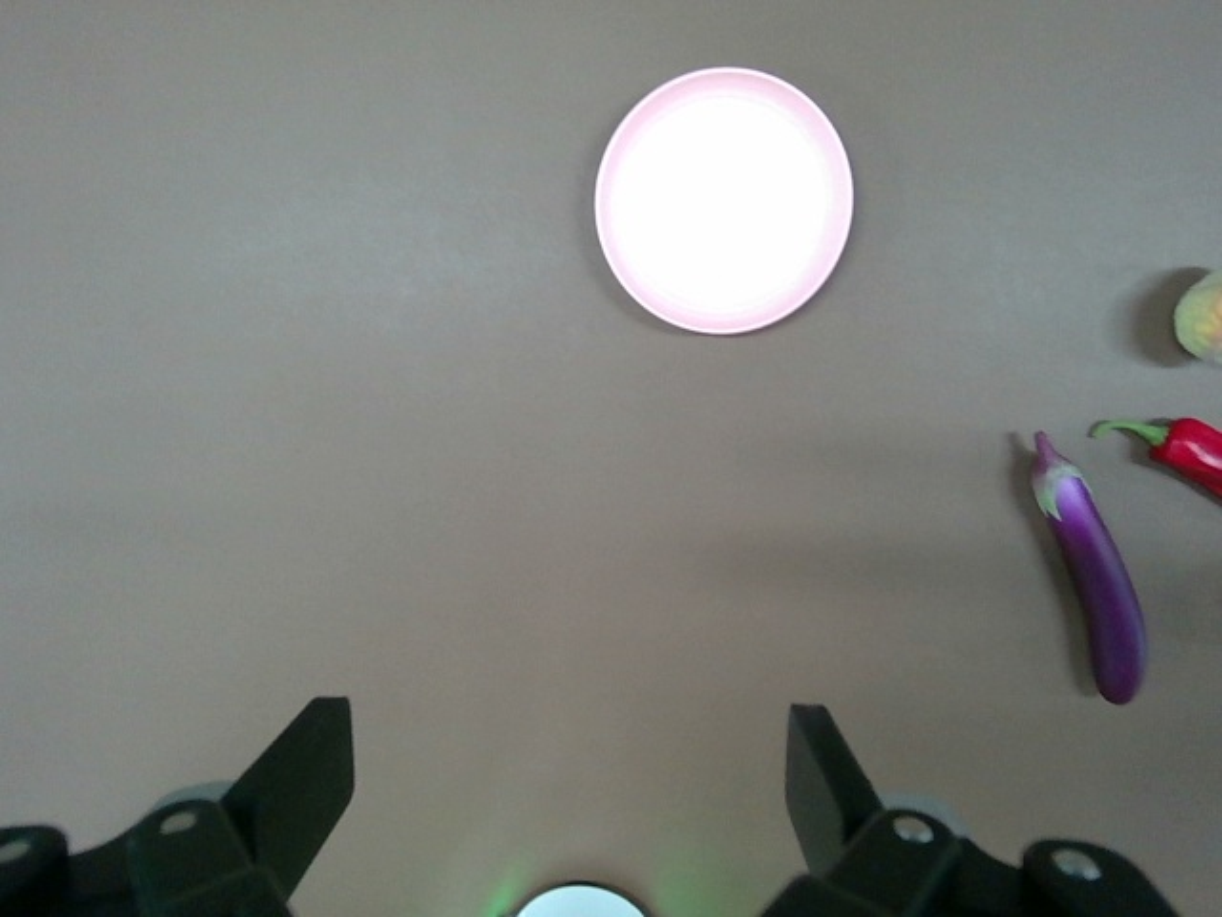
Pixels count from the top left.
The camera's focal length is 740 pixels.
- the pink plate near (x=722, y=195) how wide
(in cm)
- Somewhere near 20 centimetres.
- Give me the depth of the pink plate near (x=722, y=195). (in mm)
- Depth: 586 millimetres.
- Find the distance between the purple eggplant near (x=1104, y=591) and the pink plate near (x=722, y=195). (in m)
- Somewhere around 0.44 metres.
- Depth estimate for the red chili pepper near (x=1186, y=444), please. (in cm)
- Its depth is about 58 centimetres.
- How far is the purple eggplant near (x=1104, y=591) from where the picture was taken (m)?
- I'd say 0.60 metres.
